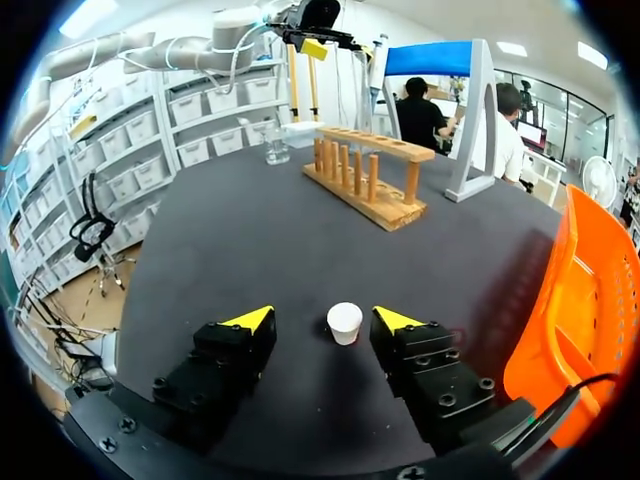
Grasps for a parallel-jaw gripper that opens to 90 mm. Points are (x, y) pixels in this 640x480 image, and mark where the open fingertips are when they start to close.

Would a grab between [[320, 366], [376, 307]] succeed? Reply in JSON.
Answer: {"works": true}

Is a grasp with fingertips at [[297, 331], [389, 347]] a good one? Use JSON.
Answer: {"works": true}

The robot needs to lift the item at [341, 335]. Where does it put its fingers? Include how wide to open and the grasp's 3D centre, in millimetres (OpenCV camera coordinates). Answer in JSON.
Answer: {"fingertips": [[313, 331], [376, 329]], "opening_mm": 43, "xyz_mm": [14, 66, 130]}

